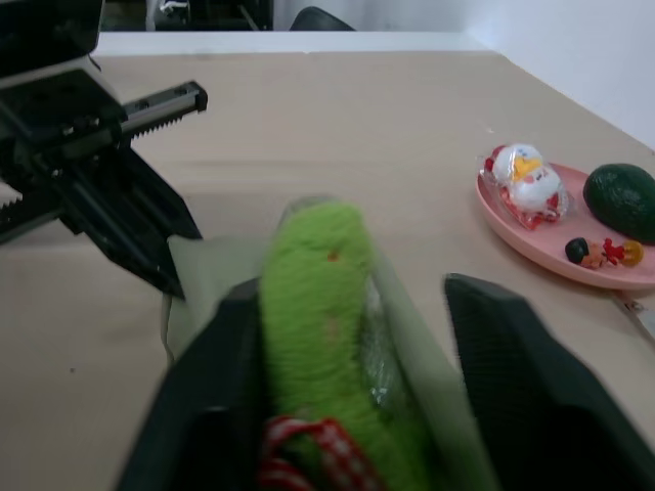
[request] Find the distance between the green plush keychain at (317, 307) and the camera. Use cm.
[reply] About 8.1 centimetres
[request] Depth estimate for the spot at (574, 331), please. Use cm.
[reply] About 30.5 centimetres
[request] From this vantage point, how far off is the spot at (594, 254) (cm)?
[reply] About 34.5 centimetres
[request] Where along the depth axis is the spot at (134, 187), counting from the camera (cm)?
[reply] About 17.5 centimetres
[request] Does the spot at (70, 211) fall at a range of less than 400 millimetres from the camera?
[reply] Yes
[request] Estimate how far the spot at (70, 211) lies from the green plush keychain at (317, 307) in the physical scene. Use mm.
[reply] About 130 millimetres
